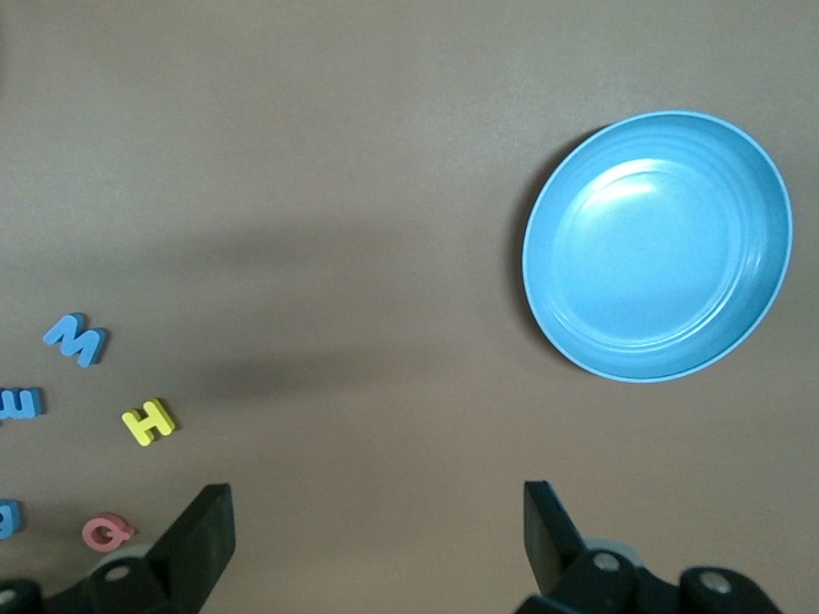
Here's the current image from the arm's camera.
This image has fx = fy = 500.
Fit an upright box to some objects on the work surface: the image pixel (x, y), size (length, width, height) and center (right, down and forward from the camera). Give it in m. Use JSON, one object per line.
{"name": "blue plate", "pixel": [663, 239], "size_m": [0.193, 0.190, 0.024], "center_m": [0.181, -0.040, 0.370]}

